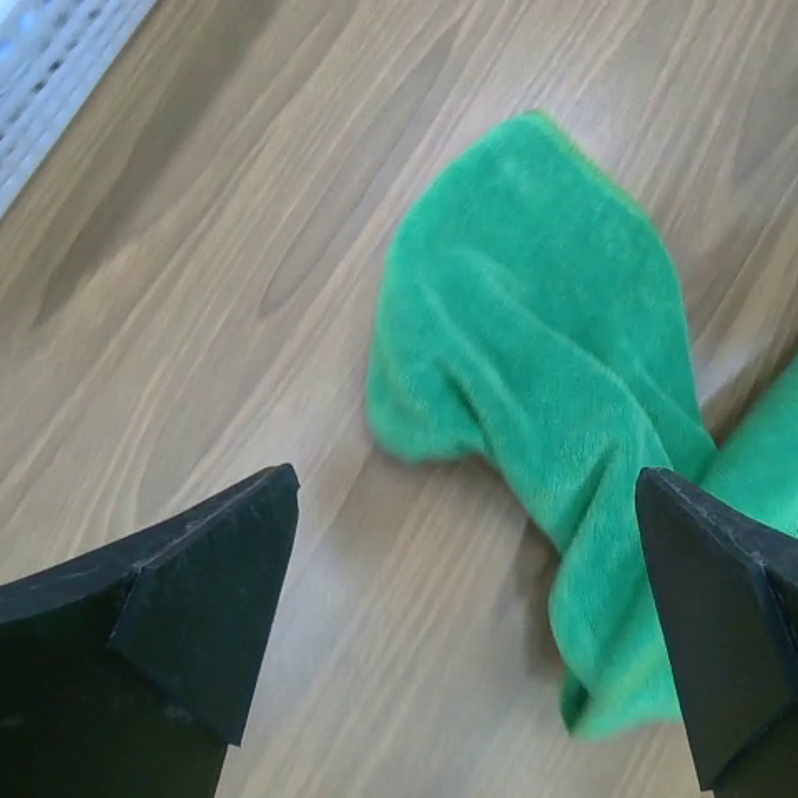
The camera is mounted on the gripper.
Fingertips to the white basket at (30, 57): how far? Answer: 211 mm
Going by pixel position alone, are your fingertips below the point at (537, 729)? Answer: no
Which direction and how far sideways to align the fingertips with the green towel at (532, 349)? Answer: right by 23 mm
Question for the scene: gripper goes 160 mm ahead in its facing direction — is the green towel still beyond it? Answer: no
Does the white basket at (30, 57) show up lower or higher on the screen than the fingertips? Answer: higher
